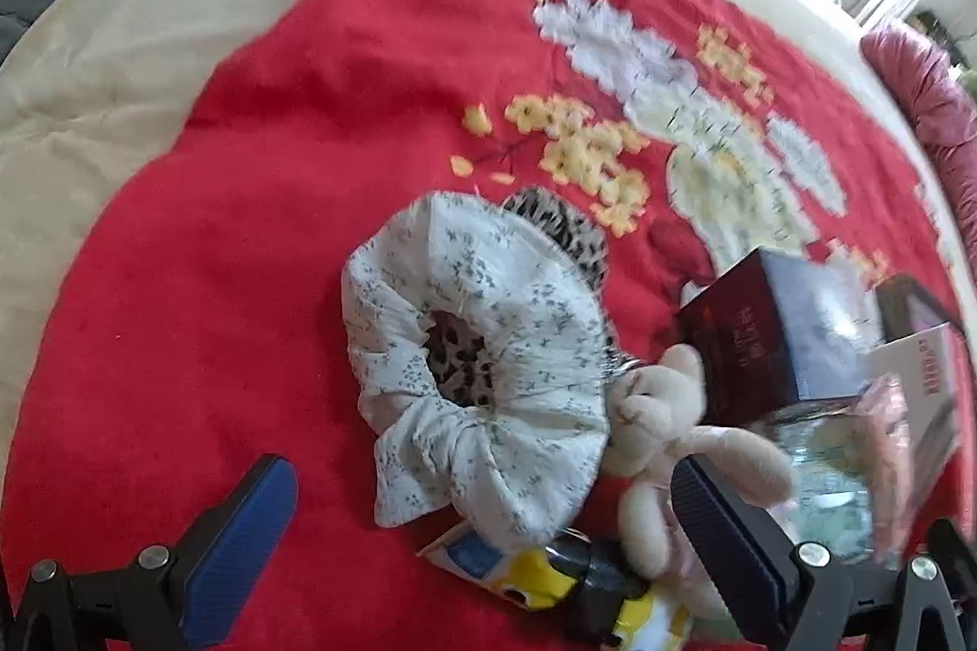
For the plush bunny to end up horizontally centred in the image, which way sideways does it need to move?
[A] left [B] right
A
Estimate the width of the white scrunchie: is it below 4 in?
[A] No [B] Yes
B
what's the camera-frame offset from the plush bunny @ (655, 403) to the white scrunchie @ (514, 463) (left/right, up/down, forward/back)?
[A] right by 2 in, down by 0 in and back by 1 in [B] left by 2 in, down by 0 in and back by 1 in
B
